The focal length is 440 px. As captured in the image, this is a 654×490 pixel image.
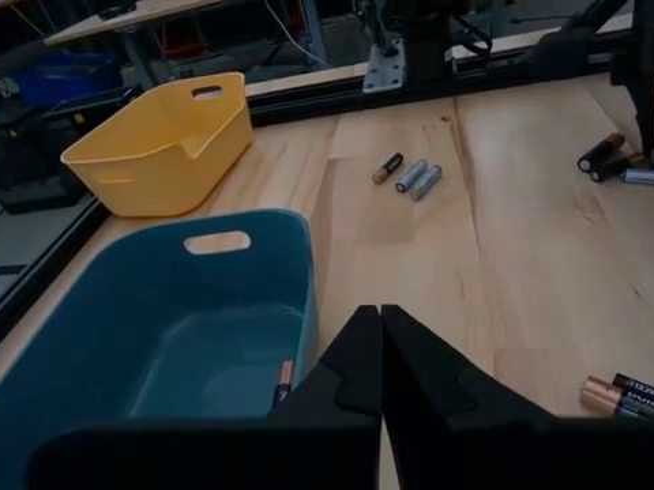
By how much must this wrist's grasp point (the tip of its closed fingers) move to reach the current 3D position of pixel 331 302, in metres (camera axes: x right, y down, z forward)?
(-0.009, 0.021, 0.205)

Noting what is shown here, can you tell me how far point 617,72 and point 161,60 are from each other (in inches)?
141.04

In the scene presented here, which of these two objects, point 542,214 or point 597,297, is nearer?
point 597,297

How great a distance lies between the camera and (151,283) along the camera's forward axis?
1.036 feet

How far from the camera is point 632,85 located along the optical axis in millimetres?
327

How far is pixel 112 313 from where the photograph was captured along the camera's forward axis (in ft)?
0.94

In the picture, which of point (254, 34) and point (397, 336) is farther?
point (254, 34)

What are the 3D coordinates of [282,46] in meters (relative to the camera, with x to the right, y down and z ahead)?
(-0.311, -1.395, 3.118)

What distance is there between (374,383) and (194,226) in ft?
0.81

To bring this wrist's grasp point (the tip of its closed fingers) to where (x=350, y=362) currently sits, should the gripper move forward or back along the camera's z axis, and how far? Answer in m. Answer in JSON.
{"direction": "back", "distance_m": 0.036}

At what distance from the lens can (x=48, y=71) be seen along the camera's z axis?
2.95m

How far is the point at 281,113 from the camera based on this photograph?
585 millimetres

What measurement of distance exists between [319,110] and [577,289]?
15.67 inches

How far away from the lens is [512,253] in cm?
30.8

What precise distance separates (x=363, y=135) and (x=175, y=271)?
28.2cm

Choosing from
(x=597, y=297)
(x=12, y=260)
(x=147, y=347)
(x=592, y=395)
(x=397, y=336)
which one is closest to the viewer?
(x=397, y=336)

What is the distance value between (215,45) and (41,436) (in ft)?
10.90

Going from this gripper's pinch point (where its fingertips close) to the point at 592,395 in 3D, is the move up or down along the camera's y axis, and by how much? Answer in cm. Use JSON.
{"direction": "down", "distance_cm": 5.3}

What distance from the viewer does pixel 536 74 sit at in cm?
48.8

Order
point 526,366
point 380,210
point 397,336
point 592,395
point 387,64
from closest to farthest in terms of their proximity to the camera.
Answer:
point 397,336 < point 592,395 < point 526,366 < point 380,210 < point 387,64

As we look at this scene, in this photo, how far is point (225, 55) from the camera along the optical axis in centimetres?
319.0

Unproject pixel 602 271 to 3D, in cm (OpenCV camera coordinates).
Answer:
(17.6, 1.7, 27.7)

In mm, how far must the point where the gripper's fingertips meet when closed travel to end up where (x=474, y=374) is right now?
42

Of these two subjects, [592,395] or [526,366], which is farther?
[526,366]

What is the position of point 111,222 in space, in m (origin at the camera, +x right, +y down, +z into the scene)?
(-0.239, -0.025, 0.492)

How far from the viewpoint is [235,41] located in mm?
3071
